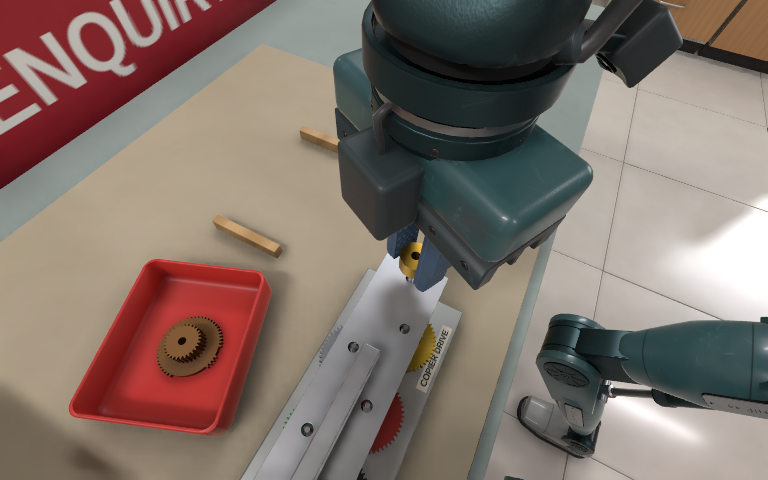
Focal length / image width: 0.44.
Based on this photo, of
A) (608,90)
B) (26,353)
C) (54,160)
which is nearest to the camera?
(26,353)

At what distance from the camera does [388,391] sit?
0.23m

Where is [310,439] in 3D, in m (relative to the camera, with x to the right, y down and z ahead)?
(-0.044, 0.119, 0.210)

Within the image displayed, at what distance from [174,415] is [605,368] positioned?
0.61 m

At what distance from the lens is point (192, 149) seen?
1.443 feet

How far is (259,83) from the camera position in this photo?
0.52 metres

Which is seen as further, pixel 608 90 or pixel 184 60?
pixel 608 90

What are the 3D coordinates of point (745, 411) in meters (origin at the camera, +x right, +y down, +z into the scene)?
(0.437, 0.207, 0.425)

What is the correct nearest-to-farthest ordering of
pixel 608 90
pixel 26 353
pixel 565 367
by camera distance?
pixel 26 353, pixel 565 367, pixel 608 90

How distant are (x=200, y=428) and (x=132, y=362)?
0.286 ft

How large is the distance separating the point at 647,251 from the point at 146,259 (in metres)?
1.53

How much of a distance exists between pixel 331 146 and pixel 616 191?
143.9 centimetres

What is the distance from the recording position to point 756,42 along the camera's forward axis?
6.002ft

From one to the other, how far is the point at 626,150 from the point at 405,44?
6.130 feet

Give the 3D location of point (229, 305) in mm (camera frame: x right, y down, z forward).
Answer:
(-145, 61, 330)

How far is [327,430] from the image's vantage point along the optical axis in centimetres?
20.2

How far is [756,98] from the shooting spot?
1829 mm

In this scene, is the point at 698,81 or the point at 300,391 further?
the point at 698,81

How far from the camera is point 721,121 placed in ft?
5.63

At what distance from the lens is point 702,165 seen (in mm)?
1549

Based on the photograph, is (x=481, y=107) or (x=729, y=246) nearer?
(x=481, y=107)

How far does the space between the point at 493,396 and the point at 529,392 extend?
839 millimetres

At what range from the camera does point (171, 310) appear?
32.5 centimetres
